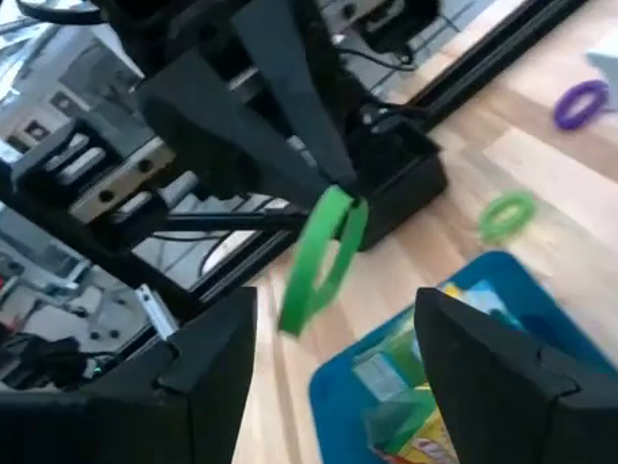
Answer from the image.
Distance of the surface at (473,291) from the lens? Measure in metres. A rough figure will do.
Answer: It's 0.30 m away.
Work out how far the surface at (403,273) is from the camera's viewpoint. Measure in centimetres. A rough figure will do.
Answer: Somewhere near 46 cm.
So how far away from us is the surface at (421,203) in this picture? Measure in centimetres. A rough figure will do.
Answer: Its depth is about 50 cm.
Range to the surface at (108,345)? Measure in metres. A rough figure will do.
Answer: The camera is 3.19 m from the surface at (108,345).
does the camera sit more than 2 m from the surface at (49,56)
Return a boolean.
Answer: True
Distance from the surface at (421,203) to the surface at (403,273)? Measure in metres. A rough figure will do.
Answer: roughly 0.09 m
